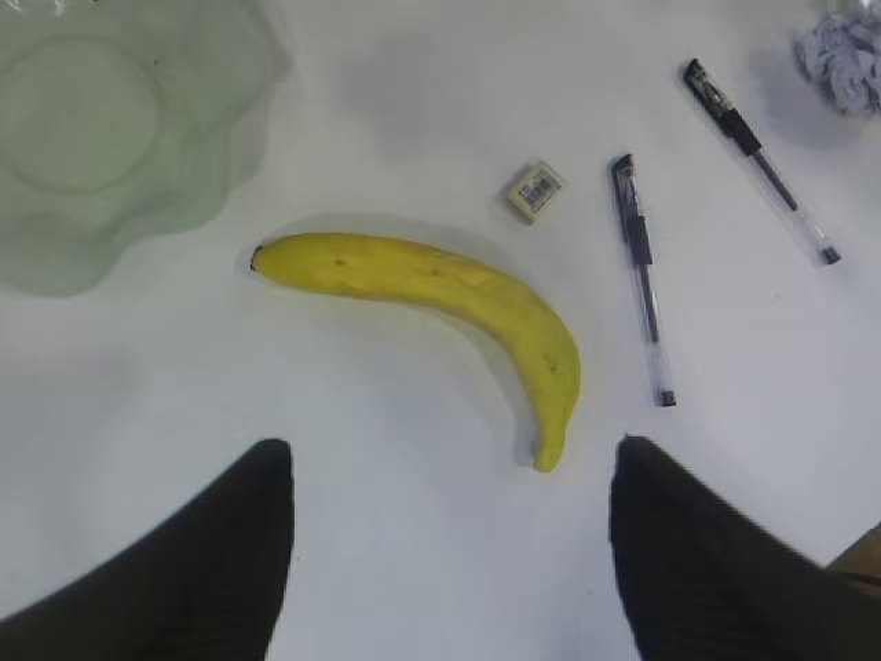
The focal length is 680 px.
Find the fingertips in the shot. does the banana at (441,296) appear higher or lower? higher
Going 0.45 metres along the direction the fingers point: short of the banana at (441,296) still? no
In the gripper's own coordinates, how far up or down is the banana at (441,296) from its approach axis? down by 0.047 metres
